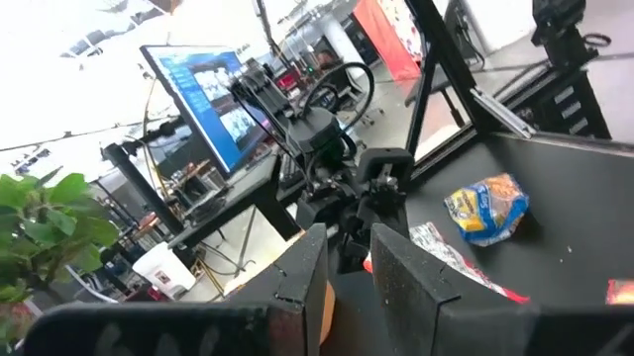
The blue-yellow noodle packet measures 3.7 inches across.
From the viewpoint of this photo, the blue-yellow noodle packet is 17.7 inches away.
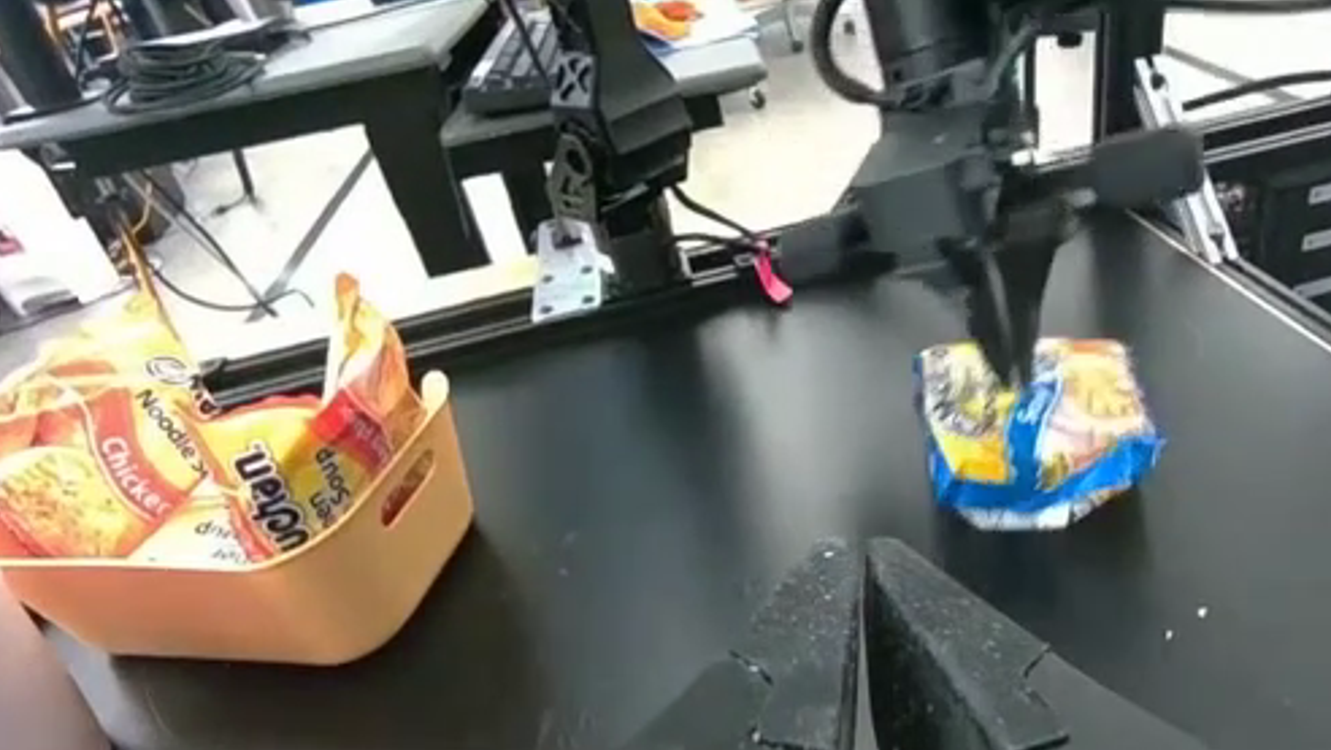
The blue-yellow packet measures 3.8 inches across.
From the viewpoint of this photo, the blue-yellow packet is 14.7 inches away.
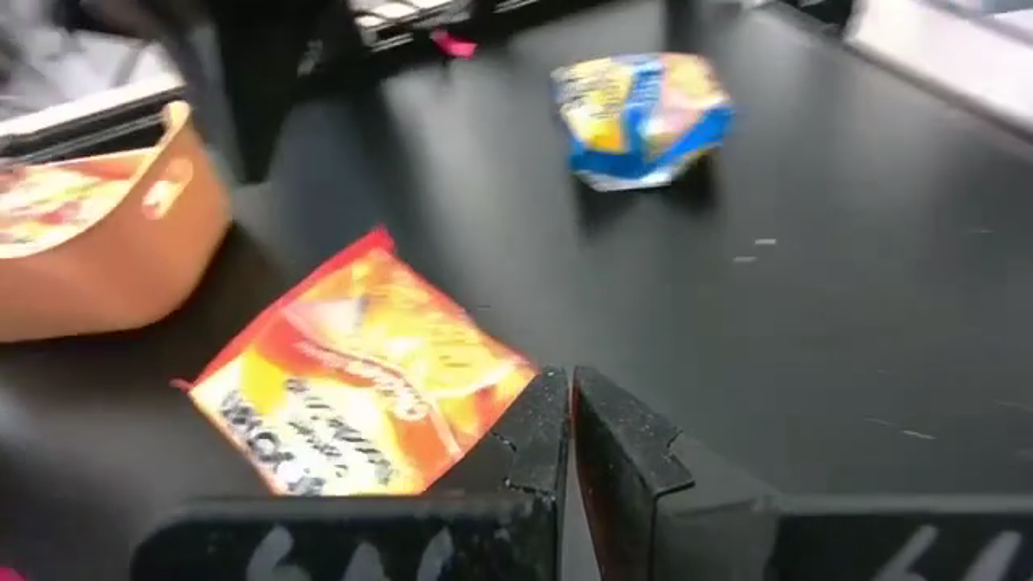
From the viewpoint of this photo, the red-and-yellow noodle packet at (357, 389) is 8.5 inches away.
